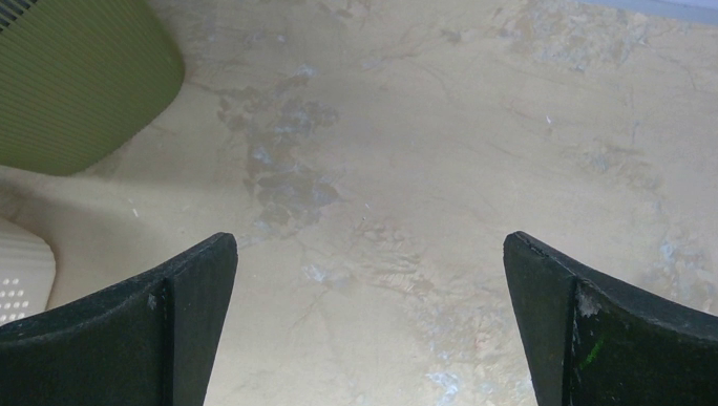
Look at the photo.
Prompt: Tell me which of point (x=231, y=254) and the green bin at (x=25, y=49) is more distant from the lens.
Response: The green bin at (x=25, y=49) is the farther one.

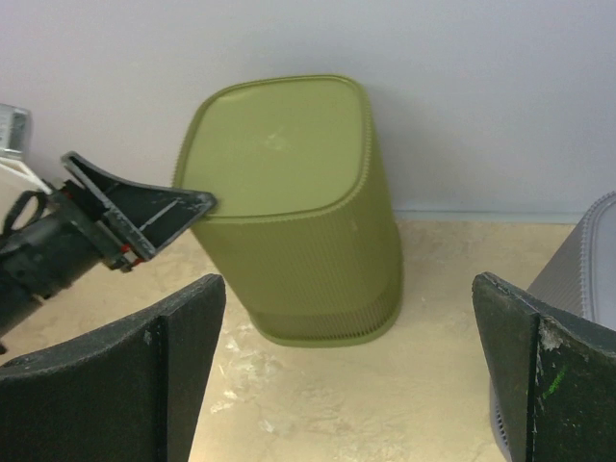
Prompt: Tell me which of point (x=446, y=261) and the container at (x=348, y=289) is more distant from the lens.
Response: Point (x=446, y=261) is the farther one.

